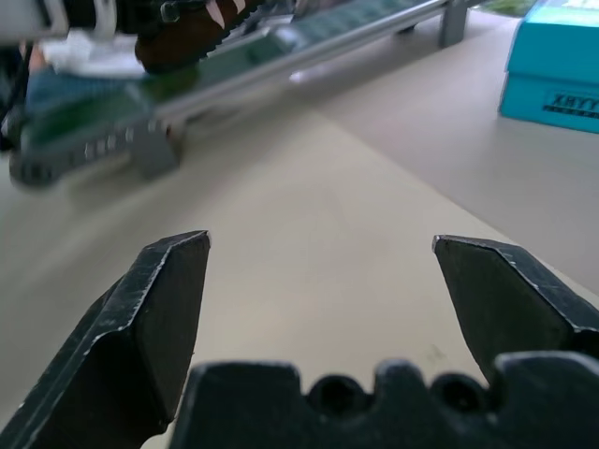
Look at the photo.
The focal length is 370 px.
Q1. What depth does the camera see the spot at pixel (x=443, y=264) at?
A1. 10.1 cm.

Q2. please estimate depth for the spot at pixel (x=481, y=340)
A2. 8.2 cm.

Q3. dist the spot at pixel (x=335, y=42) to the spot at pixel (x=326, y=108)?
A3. 7.1 cm.

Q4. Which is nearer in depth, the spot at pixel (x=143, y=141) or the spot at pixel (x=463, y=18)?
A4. The spot at pixel (x=143, y=141).

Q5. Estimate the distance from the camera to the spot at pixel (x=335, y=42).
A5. 36.6 cm.

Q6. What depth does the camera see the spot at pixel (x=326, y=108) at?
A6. 41.6 cm.

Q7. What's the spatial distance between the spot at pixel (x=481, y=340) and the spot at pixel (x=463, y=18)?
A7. 51.6 cm.

